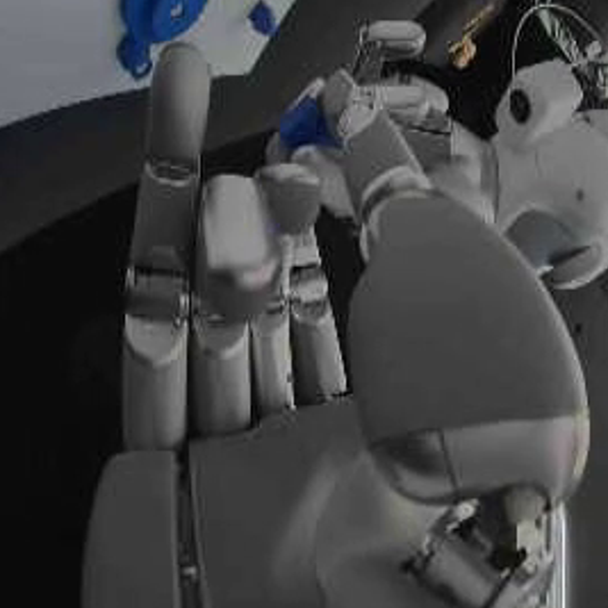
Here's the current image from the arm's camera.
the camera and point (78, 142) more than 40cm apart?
No
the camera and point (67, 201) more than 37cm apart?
No
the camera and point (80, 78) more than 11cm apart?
Yes
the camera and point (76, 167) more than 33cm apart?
No
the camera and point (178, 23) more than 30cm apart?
No
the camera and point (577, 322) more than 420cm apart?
No
